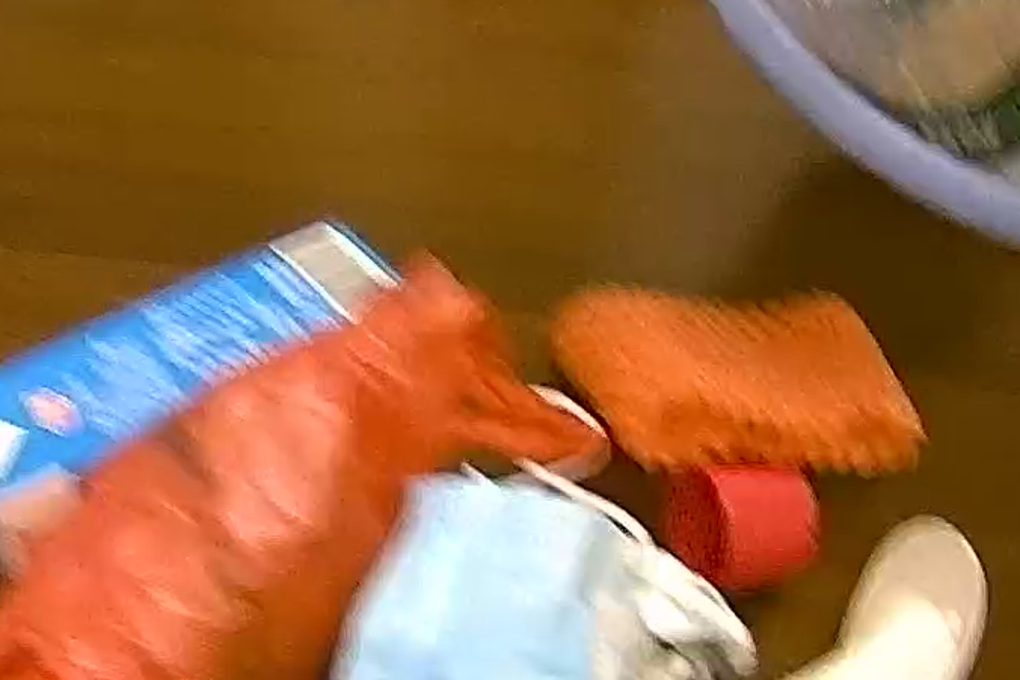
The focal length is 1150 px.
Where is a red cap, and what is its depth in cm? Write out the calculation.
Pixel: (740, 520)
Opposite edges: (738, 468), (738, 597)
Size in the image = 597 - 468 = 129 px
Real size ≈ 3.2 cm
Depth = focal length · real size / size in the image = 1150 · 3.2 / 129 = 28.5 cm
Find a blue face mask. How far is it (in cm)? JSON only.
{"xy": [470, 659], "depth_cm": 22.0}
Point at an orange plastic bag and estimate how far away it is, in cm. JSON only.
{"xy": [196, 552], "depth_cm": 21.7}
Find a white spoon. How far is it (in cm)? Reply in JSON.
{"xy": [875, 659], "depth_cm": 25.6}
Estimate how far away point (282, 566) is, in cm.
22.1
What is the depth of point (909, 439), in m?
0.277
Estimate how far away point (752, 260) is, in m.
0.383
